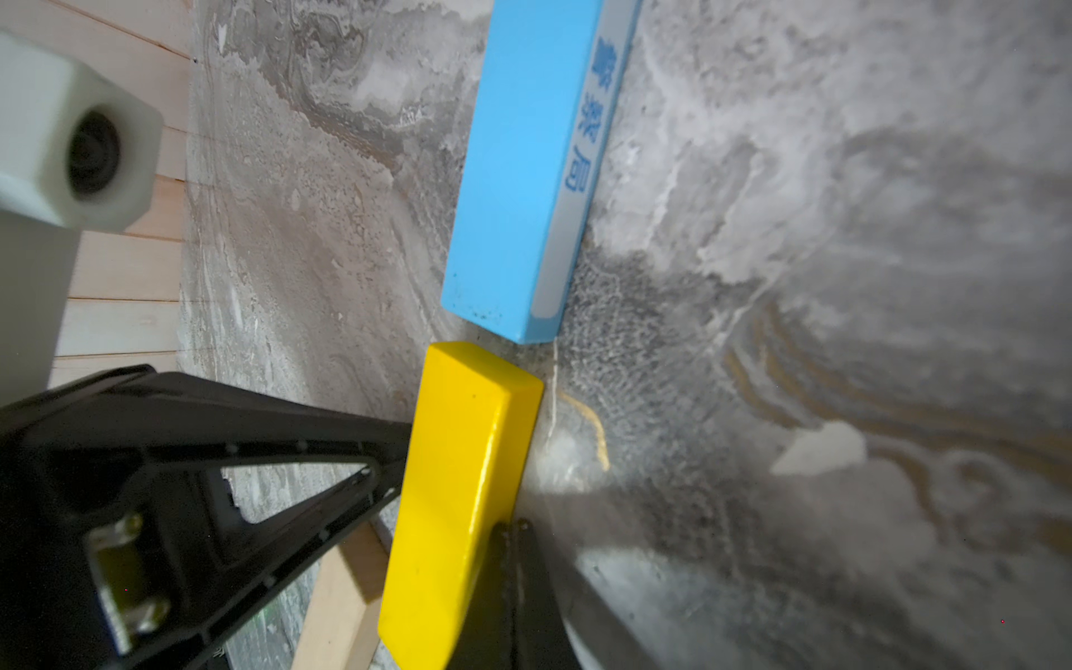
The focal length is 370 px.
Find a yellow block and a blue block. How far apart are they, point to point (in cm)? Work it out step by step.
Yellow block: at (478, 401), depth ≈ 8.2 cm
Blue block: at (556, 43), depth ≈ 6.9 cm
Offset in the image plane ≈ 6.6 cm
Depth offset = 8.2 - 6.9 = 1.3 cm
Total distance = sqrt(offset in the image plane^2 + depth offset^2) = sqrt(6.6^2 + 1.3^2) = 6.7 cm
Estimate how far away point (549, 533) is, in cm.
9.2
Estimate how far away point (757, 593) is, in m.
0.064
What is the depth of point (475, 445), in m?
0.082
